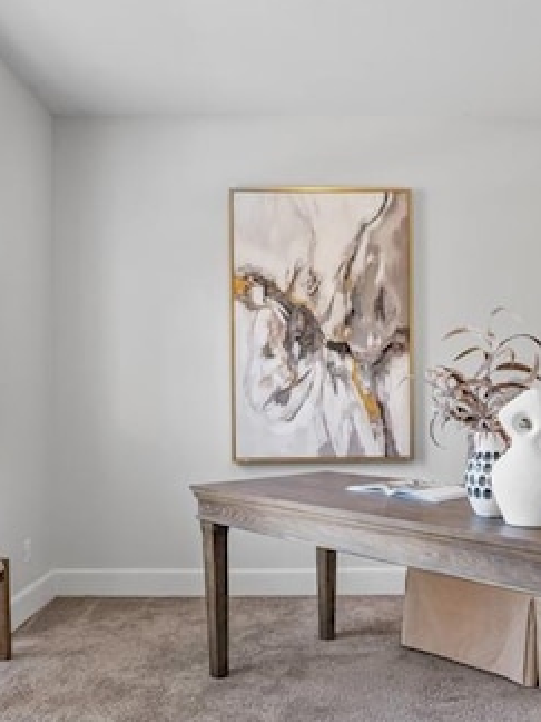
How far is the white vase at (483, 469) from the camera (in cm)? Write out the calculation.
Edge pixels: (485, 431), (480, 516)
Real size: about 23.5 cm
Size in pixels = sqrt((485 - 480)^2 + (516 - 431)^2) = 85 px
Focal length: about 620 px
Distance = focal length * real size / size in pixels = 620 * 23.5 / 85 = 171.4 cm
